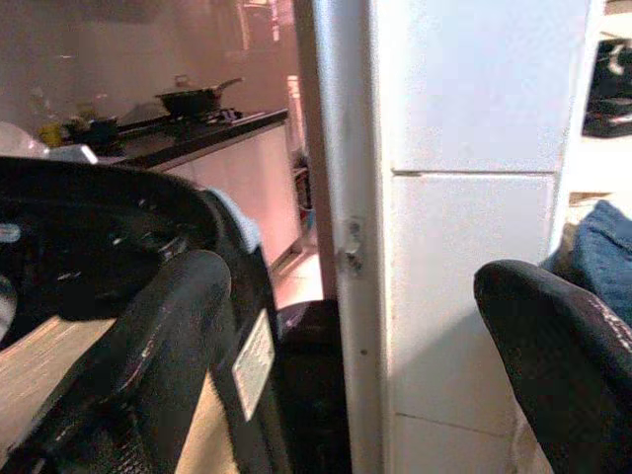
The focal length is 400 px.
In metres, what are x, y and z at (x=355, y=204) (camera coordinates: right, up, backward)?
(0.031, 0.026, -0.338)

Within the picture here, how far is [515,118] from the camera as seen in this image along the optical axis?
10.92 inches

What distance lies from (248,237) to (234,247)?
0.065 feet

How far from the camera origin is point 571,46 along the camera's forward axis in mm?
252

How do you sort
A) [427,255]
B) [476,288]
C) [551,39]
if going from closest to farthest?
[476,288], [551,39], [427,255]

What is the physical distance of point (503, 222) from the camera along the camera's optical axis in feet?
1.014

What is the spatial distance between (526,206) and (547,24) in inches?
4.80

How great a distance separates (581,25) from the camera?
0.809ft

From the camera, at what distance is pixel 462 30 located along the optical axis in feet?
0.873

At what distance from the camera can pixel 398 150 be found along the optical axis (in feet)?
1.033

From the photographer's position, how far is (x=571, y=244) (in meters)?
0.307

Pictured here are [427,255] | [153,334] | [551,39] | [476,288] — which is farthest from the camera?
[427,255]

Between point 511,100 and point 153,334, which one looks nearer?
point 153,334

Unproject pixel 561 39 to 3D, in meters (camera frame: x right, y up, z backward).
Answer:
(0.153, 0.125, -0.252)

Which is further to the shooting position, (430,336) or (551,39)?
(430,336)

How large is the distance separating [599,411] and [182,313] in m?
0.071

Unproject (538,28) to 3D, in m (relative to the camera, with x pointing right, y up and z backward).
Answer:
(0.139, 0.132, -0.253)

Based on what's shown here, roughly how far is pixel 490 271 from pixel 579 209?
0.288 m

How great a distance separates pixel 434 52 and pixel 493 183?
103mm

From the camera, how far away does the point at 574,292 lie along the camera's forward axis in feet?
0.242

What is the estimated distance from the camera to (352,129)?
12.21 inches

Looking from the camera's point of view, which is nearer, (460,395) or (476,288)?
(476,288)

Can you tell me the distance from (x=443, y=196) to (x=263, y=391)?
0.200 meters
